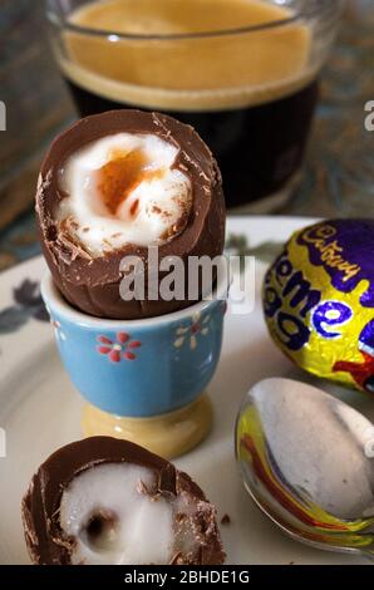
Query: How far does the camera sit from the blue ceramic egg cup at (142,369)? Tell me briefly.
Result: 29.7 cm from the camera.
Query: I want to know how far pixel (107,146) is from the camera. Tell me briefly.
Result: 29.2 cm or so.
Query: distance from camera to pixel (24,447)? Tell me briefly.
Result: Approximately 31.2 cm.
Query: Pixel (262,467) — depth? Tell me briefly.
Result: Its depth is about 30.1 cm.
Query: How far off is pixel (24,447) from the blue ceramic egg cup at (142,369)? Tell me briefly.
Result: About 3.9 cm apart.
